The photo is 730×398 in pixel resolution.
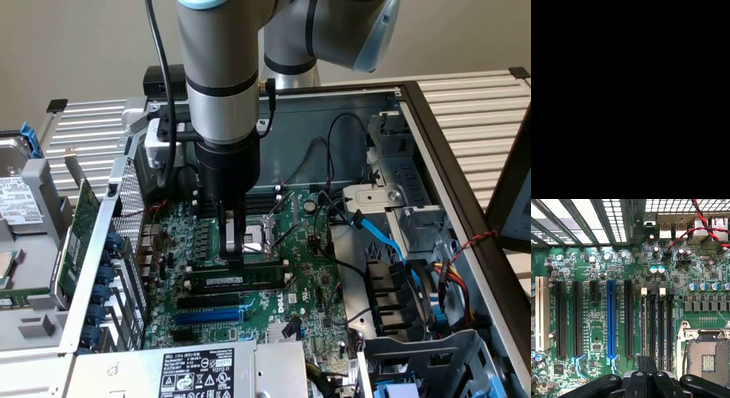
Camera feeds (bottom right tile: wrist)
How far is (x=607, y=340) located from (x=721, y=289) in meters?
0.15

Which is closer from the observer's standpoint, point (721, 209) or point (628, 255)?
point (721, 209)

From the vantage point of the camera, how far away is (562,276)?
0.662 ft

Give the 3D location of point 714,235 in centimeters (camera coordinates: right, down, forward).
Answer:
(5.0, -3.7, 9.6)

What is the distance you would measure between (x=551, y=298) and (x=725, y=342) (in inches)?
8.58

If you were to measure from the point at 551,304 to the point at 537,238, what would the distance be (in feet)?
0.25

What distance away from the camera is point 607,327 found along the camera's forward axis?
0.19 meters

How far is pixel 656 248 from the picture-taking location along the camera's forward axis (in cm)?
18.6

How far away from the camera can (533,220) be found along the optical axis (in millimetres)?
138

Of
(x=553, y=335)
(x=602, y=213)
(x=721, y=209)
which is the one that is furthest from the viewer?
(x=553, y=335)

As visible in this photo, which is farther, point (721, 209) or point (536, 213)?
point (721, 209)

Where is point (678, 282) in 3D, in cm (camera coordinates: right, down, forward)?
(5.9, -1.9, 19.7)

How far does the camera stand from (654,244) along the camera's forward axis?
199 millimetres

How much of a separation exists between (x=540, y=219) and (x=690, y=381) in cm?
16.6

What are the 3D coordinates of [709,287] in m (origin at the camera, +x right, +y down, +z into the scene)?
(0.095, -0.013, 0.195)

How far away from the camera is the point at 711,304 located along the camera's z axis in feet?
0.62

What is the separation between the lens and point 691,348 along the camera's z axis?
0.19m

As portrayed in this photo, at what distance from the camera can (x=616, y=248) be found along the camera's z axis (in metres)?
0.20

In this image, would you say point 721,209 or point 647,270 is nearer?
point 721,209

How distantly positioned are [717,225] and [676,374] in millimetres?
173

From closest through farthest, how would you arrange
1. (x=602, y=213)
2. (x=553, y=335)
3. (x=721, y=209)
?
(x=602, y=213)
(x=721, y=209)
(x=553, y=335)

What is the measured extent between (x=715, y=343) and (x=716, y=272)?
8.5 centimetres

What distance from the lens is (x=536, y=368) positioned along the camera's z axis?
0.20m
